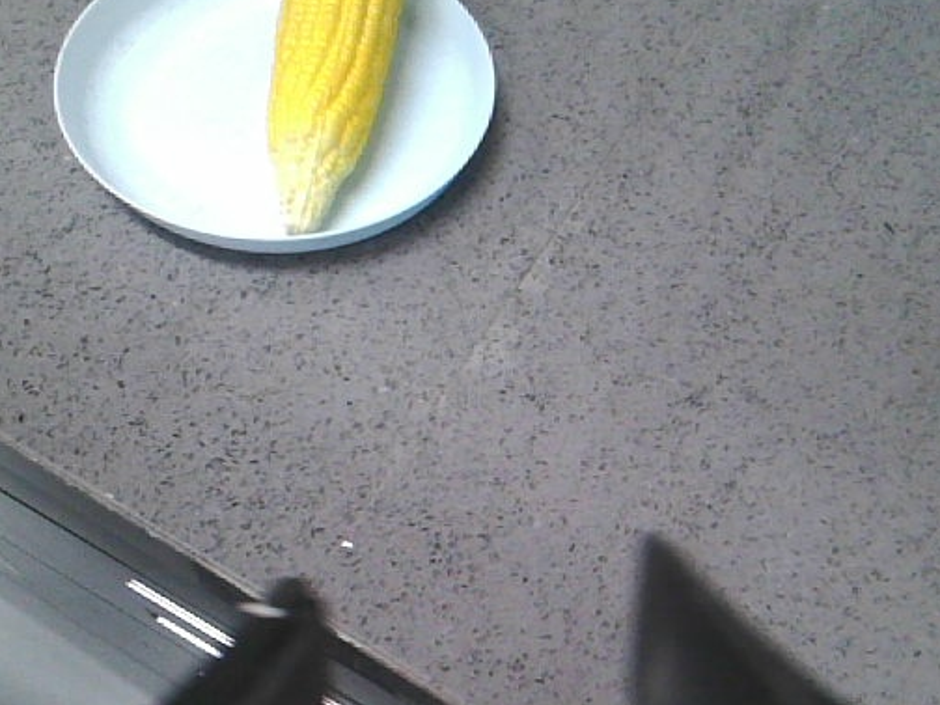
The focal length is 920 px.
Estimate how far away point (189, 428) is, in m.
0.331
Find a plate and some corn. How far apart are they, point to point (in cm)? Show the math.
Plate: pixel (165, 62), depth ≈ 41.8 cm
Corn: pixel (338, 17), depth ≈ 37.9 cm
Difference across the image ≈ 8.4 cm
Depth difference = 41.8 − 37.9 = 3.9 cm
Straight-line distance = √(difference across the image² + depth difference²) = √(8.4² + 3.9²) = 9.3 cm
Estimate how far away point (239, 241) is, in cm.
35.6
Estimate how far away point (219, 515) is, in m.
0.315
